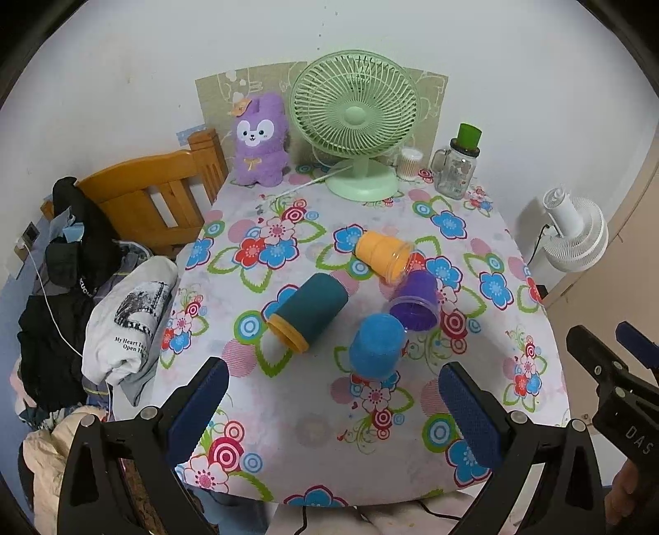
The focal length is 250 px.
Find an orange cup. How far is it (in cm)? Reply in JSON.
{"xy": [385, 255], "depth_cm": 37.0}
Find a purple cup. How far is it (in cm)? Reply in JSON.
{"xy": [422, 284], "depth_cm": 33.8}
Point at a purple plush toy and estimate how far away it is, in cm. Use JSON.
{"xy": [262, 158], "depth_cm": 50.5}
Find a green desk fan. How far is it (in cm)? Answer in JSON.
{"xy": [353, 101], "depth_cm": 31.1}
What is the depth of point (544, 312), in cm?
37.6
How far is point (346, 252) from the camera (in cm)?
45.0
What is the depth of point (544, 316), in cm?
37.1
